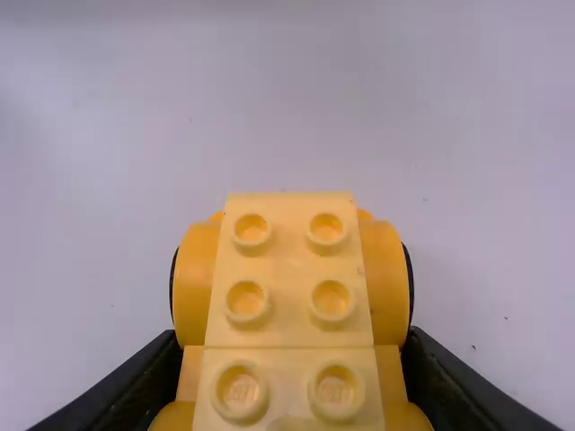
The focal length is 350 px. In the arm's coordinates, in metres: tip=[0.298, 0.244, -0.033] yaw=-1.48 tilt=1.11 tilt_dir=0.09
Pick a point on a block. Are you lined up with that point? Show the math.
Block: pixel (288, 287)
Going straight down, the gripper lands at: (291, 348)
Offset right in the picture: about 0.000 m
Offset up in the picture: about 0.002 m
Picture right, in the arm's axes = (cos(yaw), sin(yaw)) = (cos(-1.48), sin(-1.48)) = (0.091, -0.996)
Picture up, in the arm's axes = (-sin(yaw), cos(yaw)) = (0.996, 0.091)
Move = offset right * picture right + offset up * picture up = 0.000 * (0.091, -0.996) + 0.002 * (0.996, 0.091) = (0.002, 0.000) m
New position = tip + move = (0.298, 0.244) + (0.002, 0.000) = (0.300, 0.244) m
Length of the move = sqrt(0.002^2 + 0.000^2) = 0.002 m
Lined up (within 0.02 m)? 0.002 < 0.02, so yes
